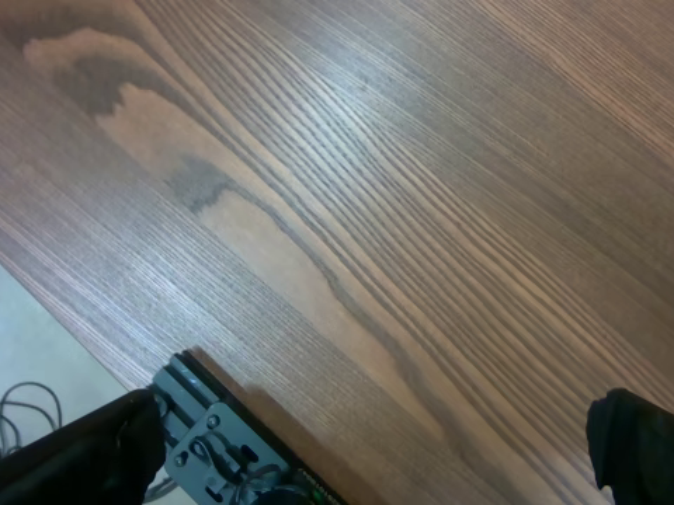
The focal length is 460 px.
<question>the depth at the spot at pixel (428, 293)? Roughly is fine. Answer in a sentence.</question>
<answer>In camera coordinates, the spot at pixel (428, 293) has a depth of 34 cm.</answer>
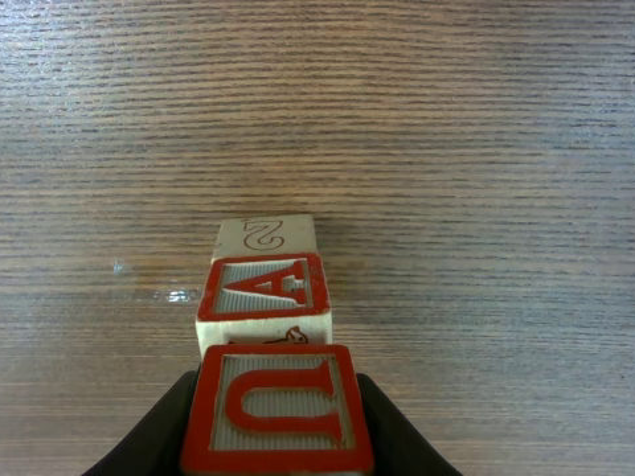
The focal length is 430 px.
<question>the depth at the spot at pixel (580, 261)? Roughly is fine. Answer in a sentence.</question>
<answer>In camera coordinates, the spot at pixel (580, 261) has a depth of 16 cm.</answer>
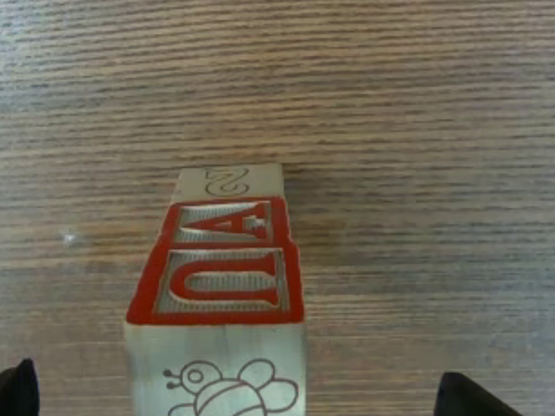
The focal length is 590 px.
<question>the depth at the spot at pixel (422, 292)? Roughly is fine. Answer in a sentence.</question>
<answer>In camera coordinates, the spot at pixel (422, 292) has a depth of 20 cm.</answer>
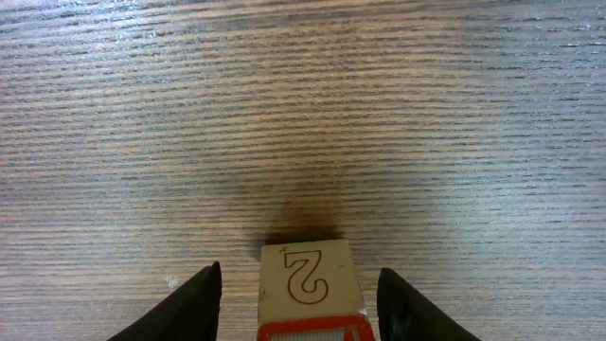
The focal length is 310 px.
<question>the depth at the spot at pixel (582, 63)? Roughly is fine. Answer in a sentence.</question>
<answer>In camera coordinates, the spot at pixel (582, 63) has a depth of 8 cm.</answer>
